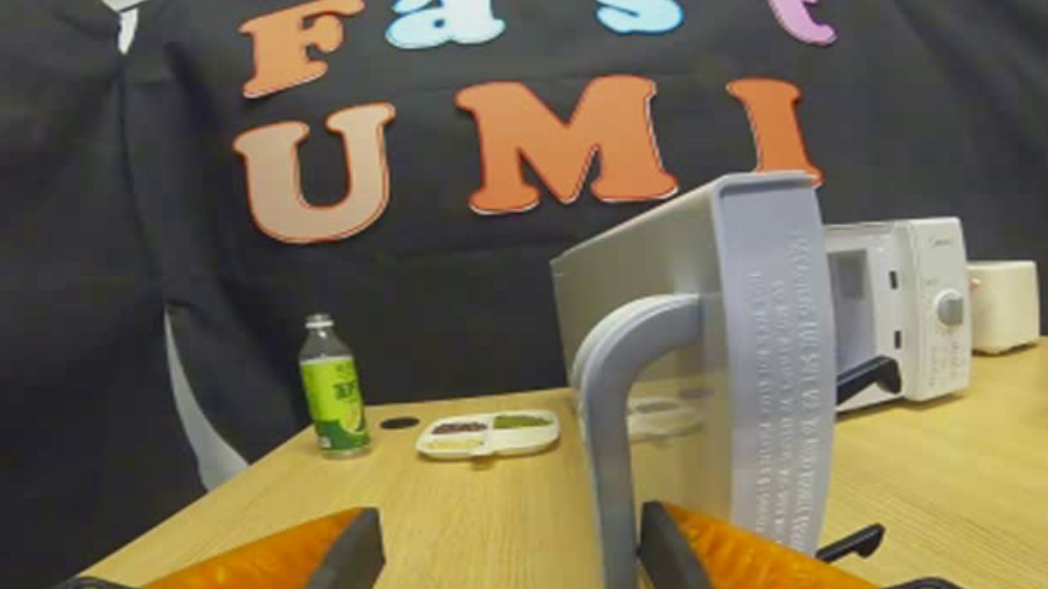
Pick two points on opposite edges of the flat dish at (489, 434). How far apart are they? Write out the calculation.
Physical size ≈ 17.1 cm
Edges: (416, 440), (559, 430)
Apparent size = √((559 − 416)² + (440 − 430)²) = 143 px
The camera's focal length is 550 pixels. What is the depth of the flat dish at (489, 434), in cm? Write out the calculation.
Distance = focal length × physical size / apparent size = 550 × 17.1 / 143 = 65.8 cm
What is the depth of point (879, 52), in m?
0.777
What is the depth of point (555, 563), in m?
0.321
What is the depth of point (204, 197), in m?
1.012
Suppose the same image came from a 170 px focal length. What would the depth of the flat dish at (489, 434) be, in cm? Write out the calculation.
Distance = focal length × physical size / apparent size = 170 × 17.1 / 143 = 20.3 cm
